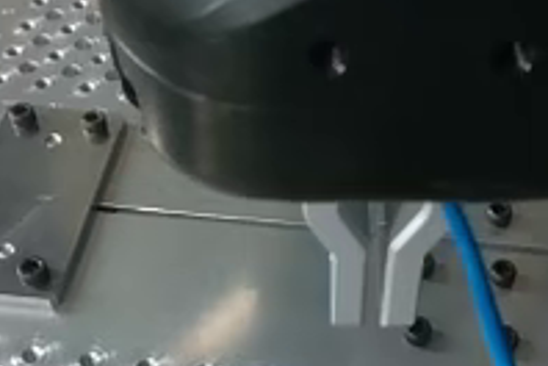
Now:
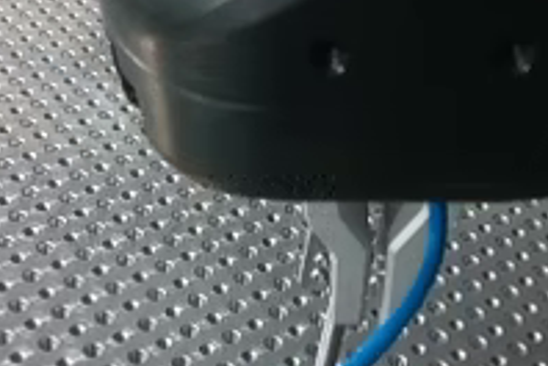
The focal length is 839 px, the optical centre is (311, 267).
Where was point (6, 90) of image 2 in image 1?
out of view
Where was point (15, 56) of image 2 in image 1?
out of view
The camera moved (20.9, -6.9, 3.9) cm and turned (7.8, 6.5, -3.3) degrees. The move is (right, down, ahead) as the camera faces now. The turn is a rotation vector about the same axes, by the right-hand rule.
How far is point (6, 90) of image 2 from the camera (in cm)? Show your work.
In image 1: out of view, so can't triangulate
Depth ≈ 51.2 cm
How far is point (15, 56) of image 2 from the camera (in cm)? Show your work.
In image 1: out of view, so can't triangulate
Depth ≈ 54.0 cm
